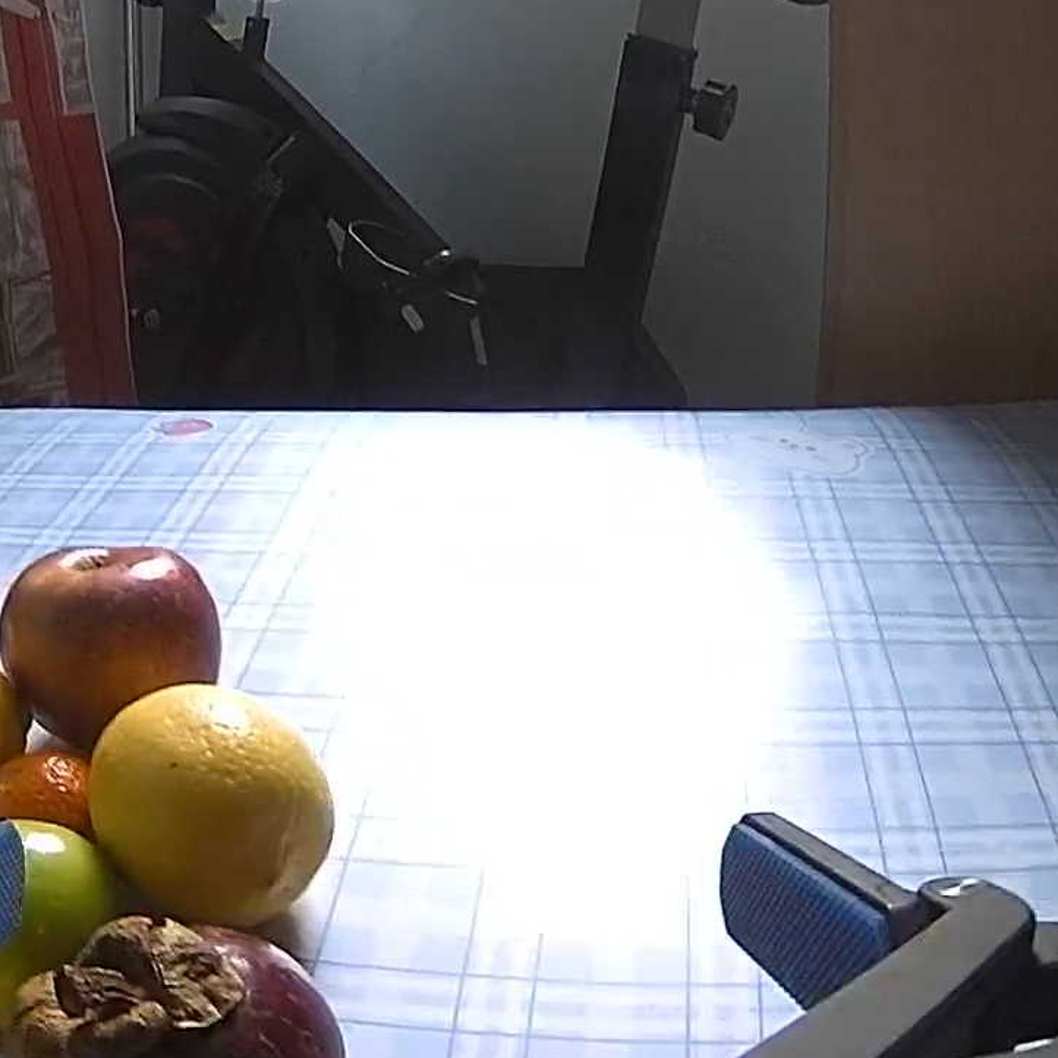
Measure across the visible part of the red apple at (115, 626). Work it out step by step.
Real size ~ 6.1 cm
Edge pixels: (13, 682), (202, 579)
Size in the image = sqrt((202 - 13)**2 + (682 - 579)**2) = 215 px
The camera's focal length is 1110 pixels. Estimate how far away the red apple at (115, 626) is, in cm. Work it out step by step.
Depth = focal length * real size / size in the image = 1110 * 6.1 / 215 = 31.5 cm
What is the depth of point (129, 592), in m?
0.296
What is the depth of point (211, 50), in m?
1.171
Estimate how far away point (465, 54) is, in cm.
129.3
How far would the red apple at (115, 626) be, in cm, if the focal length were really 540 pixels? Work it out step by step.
Depth = focal length * real size / size in the image = 540 * 6.1 / 215 = 15.3 cm
